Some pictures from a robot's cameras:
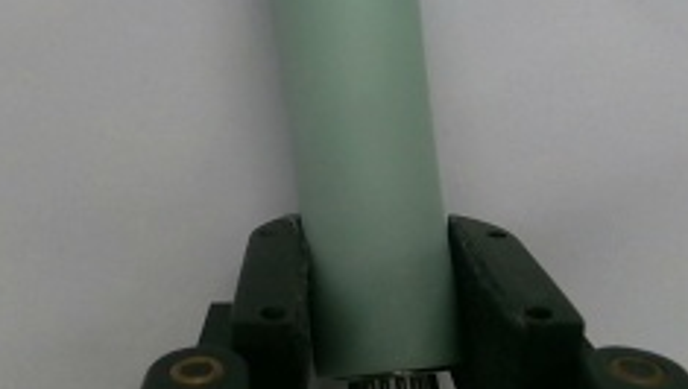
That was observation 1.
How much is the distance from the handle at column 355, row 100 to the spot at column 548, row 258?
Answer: 2 inches
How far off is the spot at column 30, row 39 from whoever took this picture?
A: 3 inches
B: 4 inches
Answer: B: 4 inches
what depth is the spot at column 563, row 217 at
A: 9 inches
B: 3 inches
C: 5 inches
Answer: C: 5 inches
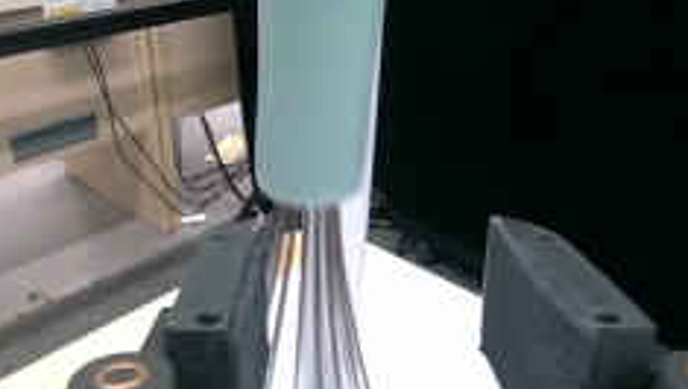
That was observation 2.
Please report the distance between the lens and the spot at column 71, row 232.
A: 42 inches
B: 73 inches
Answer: B: 73 inches
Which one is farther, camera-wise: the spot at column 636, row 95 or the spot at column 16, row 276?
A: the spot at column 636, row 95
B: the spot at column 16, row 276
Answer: B: the spot at column 16, row 276
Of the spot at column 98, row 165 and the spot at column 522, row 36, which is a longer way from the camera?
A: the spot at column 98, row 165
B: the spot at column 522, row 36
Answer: A: the spot at column 98, row 165
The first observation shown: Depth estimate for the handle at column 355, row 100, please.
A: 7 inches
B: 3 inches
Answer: B: 3 inches
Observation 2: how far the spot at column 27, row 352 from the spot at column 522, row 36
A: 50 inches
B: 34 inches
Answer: A: 50 inches
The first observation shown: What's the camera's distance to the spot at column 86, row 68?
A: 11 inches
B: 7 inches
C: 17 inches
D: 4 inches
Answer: D: 4 inches
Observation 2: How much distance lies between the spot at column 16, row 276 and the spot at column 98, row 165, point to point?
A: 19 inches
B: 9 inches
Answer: A: 19 inches
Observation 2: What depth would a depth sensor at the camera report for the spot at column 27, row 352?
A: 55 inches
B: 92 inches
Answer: A: 55 inches
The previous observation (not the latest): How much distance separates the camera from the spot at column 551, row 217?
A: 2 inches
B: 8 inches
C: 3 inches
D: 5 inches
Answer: D: 5 inches
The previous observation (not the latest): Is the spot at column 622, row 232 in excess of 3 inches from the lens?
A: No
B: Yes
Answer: B: Yes
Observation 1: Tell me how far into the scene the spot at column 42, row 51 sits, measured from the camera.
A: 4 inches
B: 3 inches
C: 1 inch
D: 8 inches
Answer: A: 4 inches
